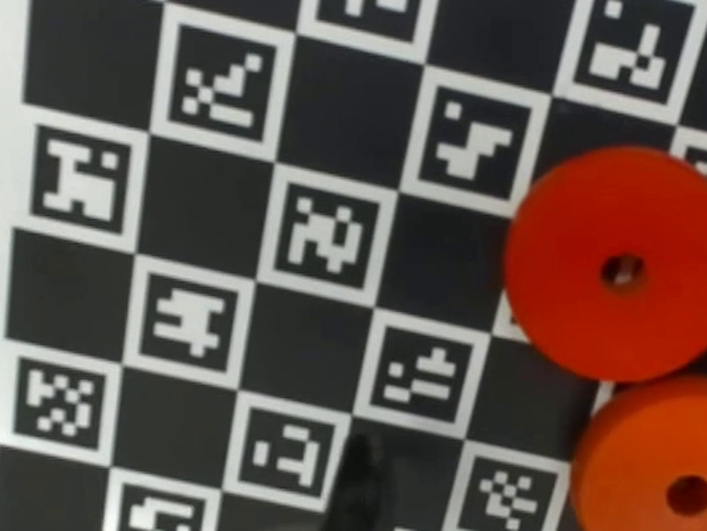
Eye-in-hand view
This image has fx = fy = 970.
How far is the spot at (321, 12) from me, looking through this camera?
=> Approx. 15.0 centimeters.
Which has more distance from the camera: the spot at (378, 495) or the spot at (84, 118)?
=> The spot at (84, 118).
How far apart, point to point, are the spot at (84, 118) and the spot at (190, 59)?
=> Approx. 2.0 centimeters.
